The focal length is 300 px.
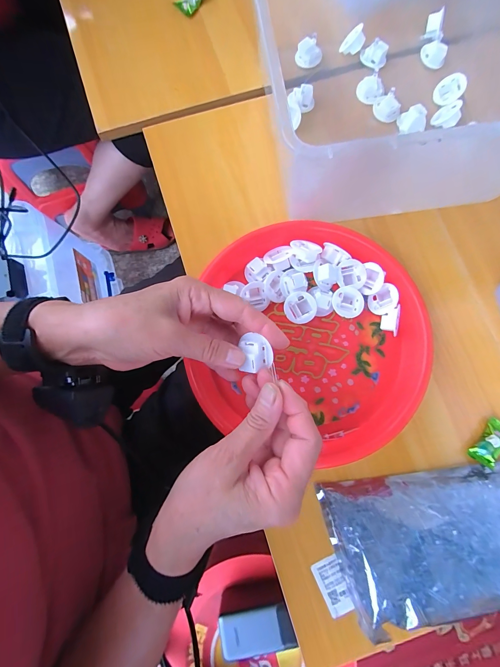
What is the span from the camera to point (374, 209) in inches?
12.97

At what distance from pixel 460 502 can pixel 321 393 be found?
0.506 ft

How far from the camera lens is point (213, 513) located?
7.20 inches

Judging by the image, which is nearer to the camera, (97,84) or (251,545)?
(251,545)

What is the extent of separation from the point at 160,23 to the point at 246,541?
81.5cm

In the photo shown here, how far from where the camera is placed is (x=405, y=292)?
30.9 cm

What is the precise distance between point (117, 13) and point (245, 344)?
61.3 cm

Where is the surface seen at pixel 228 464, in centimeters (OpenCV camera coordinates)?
(-1.3, 8.2, 18.9)

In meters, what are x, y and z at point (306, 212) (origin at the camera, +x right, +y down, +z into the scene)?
(0.058, -0.125, 0.311)

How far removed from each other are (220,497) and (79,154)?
699mm

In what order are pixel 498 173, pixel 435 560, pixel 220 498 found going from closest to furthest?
pixel 220 498 → pixel 435 560 → pixel 498 173

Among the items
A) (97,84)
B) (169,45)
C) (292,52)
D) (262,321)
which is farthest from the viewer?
(97,84)

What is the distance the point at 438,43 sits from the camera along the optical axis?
0.37 meters

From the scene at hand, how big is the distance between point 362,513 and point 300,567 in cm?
12.7

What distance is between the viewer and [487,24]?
0.40m

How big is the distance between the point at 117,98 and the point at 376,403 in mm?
768

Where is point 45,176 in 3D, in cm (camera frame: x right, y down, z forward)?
(-58.5, -45.1, 86.3)

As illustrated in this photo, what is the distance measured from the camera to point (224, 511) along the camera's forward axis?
18.1cm

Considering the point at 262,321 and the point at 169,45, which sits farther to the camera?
the point at 169,45

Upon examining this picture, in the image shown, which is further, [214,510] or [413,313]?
[413,313]

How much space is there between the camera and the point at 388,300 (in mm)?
313

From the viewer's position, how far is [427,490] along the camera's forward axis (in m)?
0.28

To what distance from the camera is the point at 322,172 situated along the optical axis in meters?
0.23
